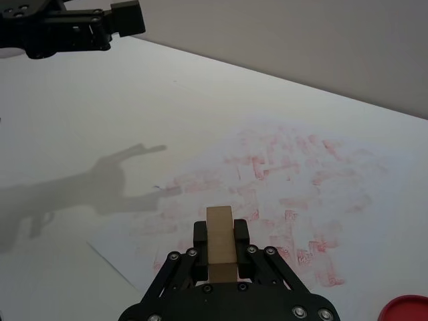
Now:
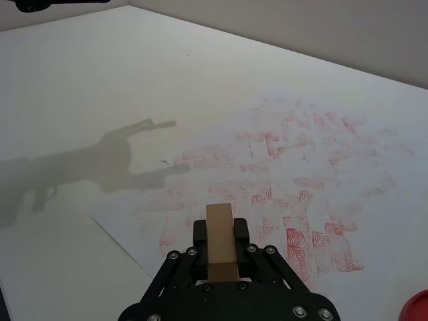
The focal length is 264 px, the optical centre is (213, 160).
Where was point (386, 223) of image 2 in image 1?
[364, 239]
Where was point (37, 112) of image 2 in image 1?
[32, 140]
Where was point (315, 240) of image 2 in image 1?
[300, 257]
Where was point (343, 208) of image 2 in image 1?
[325, 226]
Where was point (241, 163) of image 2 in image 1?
[230, 186]
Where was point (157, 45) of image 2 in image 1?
[148, 73]
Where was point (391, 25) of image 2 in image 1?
[362, 55]
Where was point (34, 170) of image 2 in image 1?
[30, 197]
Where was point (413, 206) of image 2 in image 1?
[389, 222]
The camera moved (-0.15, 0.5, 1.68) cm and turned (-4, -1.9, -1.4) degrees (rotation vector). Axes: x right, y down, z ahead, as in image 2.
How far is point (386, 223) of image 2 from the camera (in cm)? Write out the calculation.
Same point in image 1: (364, 239)
Lens distortion: small
Without the rotation = (364, 239) rotated by (4, 1.9, 1.4) degrees = (371, 224)
Shift in x = 371 - 386 = -15 px
Pixels from centre = 371 - 213 = 158 px
Depth = (focal length × move right - pixels from centre × move ahead) / shift = (264 × (-0.15) - 158 × 1.68) / (-15) = (-39.6 - 265.44) / (-15) = -305.04 / (-15) = 20.3 cm
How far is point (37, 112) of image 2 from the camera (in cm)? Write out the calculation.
Same point in image 1: (32, 140)
Lens distortion: small
Without the rotation = (32, 140) rotated by (4, 1.9, 1.4) degrees = (44, 118)
Shift in x = 44 - 37 = 7 px, too small to triangulate
Depth ≈ 35.1 cm
